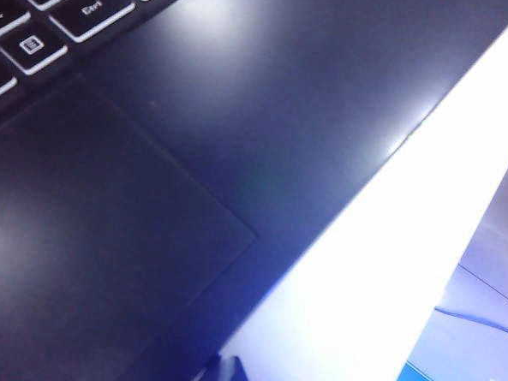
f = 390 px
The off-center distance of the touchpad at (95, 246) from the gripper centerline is 1.2 in to the left.
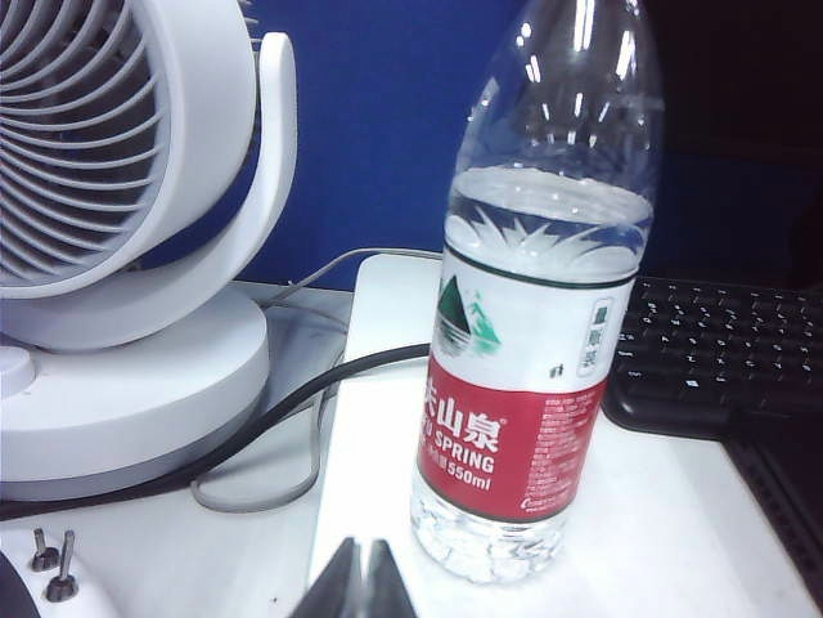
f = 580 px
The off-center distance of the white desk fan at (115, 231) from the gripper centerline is 5.2 in to the left.
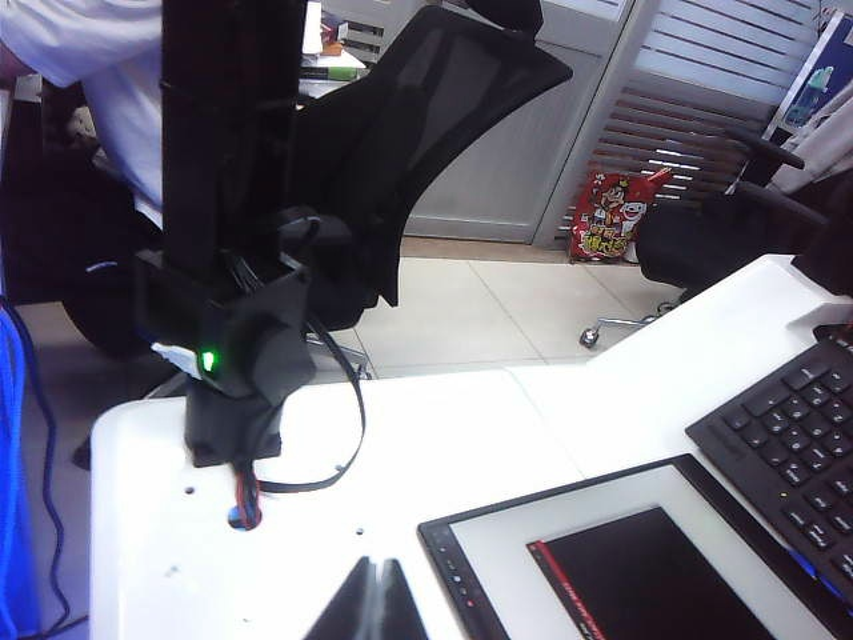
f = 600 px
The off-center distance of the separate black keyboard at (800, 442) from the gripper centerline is 10.7 in to the right.
